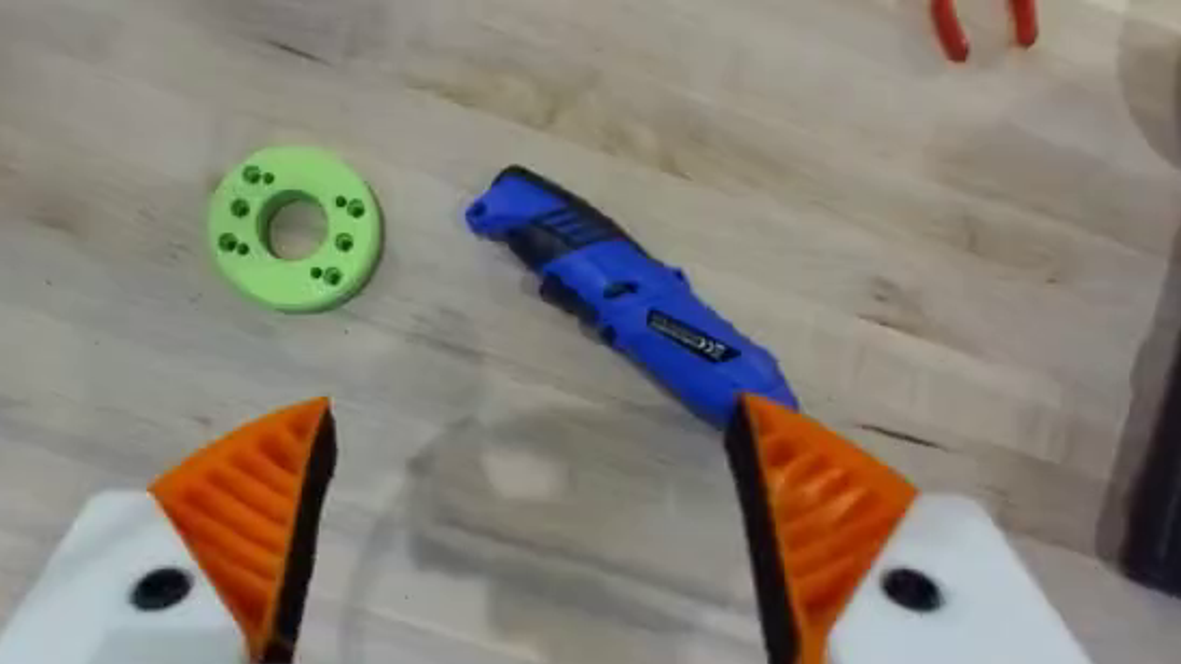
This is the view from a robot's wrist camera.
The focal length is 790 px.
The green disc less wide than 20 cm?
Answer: Yes
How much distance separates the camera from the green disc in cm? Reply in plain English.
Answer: I'd say 41.7 cm.
